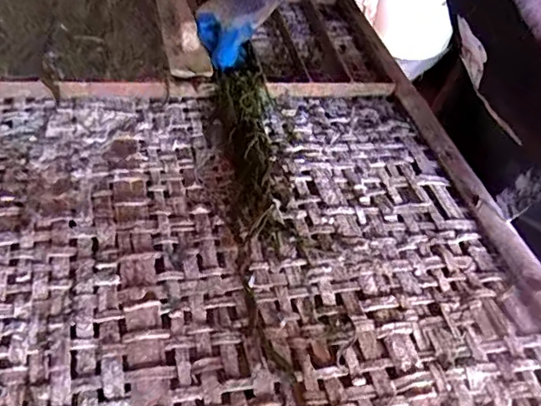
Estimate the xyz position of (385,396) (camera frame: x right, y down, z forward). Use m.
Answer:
(0.087, 0.147, 0.394)

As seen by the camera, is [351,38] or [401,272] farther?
[351,38]

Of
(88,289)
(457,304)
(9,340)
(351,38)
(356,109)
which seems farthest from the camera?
(351,38)

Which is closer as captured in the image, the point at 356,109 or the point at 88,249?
the point at 88,249

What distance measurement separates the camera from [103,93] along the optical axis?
583 mm

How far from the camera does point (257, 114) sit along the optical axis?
1.956ft

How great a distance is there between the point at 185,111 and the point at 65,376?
336mm

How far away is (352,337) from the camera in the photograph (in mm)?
421

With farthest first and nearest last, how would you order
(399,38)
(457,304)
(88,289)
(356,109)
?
(399,38) → (356,109) → (457,304) → (88,289)

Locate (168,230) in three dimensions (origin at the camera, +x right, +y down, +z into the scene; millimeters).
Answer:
(-92, 25, 469)

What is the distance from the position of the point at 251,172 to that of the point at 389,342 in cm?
21.7

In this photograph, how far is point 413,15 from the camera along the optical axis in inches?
56.78

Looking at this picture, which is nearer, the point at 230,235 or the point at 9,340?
the point at 9,340

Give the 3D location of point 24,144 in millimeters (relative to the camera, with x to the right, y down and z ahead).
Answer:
(-250, -60, 527)

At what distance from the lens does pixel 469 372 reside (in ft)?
1.38

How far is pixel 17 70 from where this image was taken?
0.55 meters

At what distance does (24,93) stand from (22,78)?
0.056ft

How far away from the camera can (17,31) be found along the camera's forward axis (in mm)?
585

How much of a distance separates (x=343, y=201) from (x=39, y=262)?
0.29 metres

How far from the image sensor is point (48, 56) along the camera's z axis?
1.882 ft

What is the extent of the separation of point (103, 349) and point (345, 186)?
0.29 metres

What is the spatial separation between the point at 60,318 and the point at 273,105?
0.35 metres

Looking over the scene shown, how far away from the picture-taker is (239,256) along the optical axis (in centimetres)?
45.6
